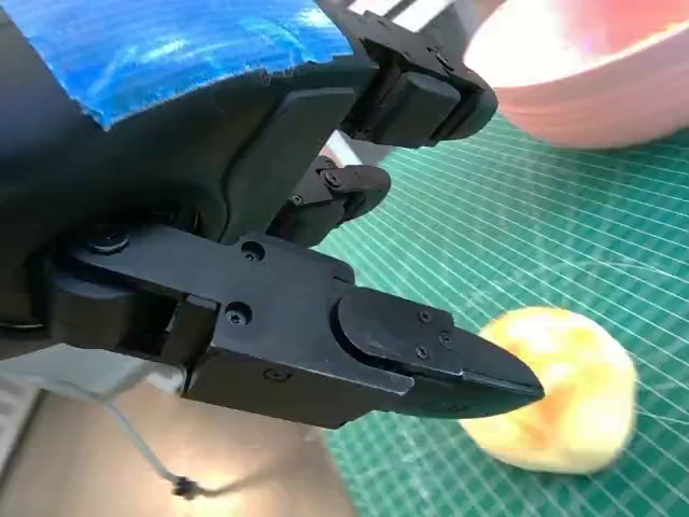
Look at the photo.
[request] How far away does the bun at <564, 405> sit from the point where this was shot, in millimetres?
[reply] Approximately 164 millimetres
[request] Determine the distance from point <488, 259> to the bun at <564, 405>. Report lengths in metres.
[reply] Approximately 0.147 metres
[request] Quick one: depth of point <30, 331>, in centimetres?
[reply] Approximately 6.5 centimetres
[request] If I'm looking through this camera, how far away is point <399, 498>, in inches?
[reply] Approximately 8.8 inches
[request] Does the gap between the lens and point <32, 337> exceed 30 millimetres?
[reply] Yes
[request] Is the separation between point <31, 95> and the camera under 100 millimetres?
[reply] Yes
